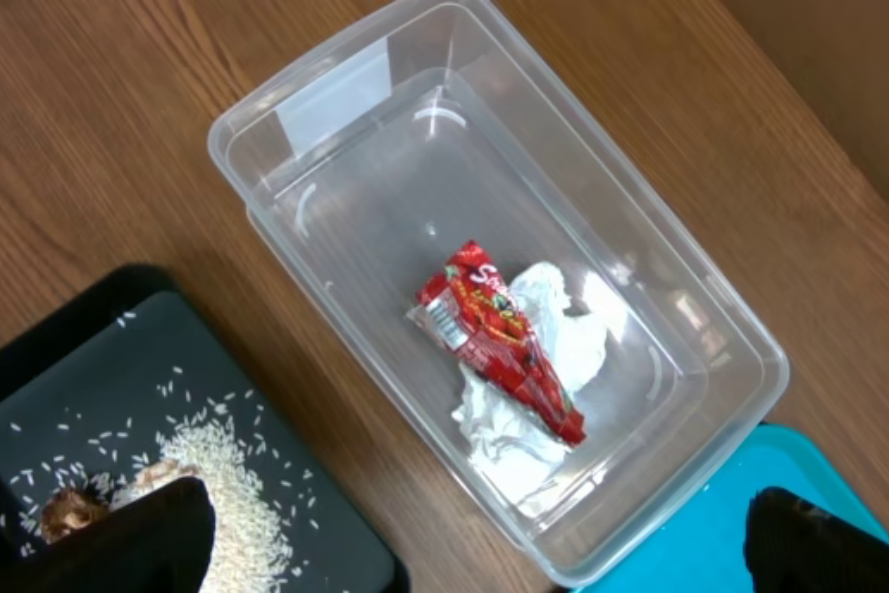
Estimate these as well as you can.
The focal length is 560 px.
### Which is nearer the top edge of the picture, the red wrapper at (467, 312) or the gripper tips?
the red wrapper at (467, 312)

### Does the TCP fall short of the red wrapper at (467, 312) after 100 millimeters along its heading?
yes

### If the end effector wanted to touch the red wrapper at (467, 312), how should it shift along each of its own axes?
left by 9 millimeters, down by 77 millimeters, forward by 232 millimeters

